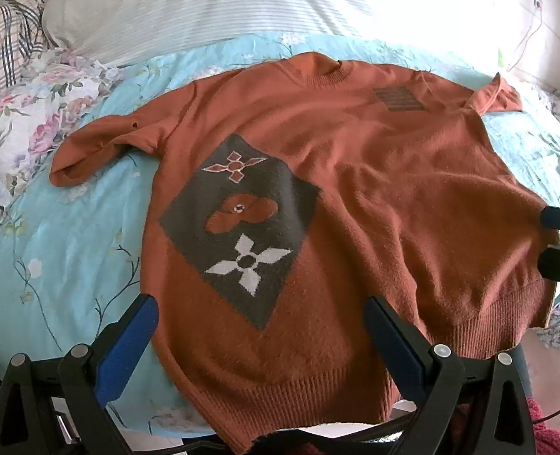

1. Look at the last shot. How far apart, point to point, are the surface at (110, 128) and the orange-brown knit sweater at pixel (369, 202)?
401mm.
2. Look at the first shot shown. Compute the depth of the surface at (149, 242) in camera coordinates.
233mm.
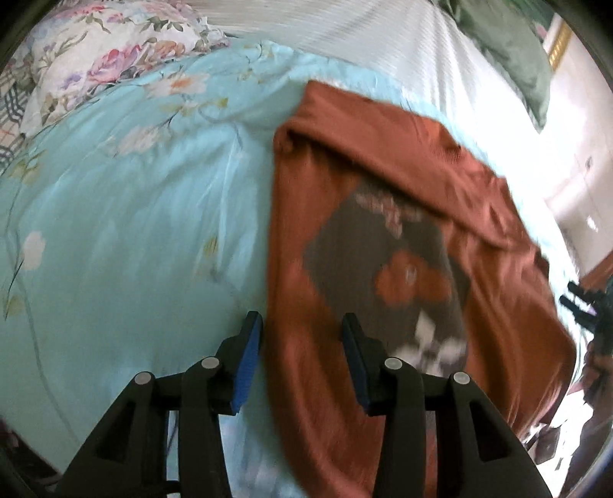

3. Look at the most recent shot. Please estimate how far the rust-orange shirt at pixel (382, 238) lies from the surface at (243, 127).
173mm.
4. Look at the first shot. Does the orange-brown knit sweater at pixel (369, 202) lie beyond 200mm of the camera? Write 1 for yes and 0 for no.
1
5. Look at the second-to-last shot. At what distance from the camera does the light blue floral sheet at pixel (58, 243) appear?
241mm.
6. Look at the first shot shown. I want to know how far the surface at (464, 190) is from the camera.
238mm.
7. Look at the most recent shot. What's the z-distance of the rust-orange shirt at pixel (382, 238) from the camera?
178mm.
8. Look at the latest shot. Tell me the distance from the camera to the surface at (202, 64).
268mm.
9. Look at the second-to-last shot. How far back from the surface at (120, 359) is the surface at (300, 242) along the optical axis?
156mm.
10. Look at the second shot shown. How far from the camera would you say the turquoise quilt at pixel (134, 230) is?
123mm.
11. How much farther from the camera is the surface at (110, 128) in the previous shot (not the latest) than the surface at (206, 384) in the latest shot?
268mm.
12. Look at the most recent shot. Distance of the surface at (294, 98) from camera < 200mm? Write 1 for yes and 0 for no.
0
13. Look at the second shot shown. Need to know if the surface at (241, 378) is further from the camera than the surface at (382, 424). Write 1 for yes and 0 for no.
0
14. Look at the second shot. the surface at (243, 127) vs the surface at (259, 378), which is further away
The surface at (243, 127).
